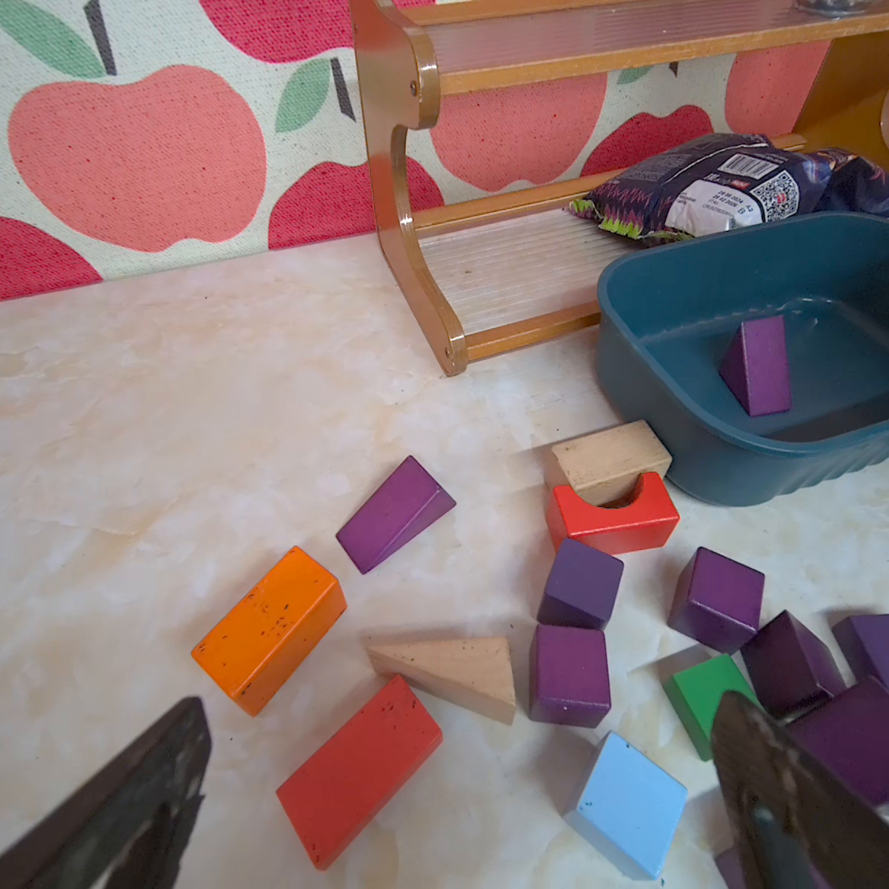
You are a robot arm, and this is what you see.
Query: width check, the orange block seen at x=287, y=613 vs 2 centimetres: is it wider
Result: yes
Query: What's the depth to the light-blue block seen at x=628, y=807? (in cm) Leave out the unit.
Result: 17.3
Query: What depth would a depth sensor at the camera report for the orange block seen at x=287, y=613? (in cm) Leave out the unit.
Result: 21.7
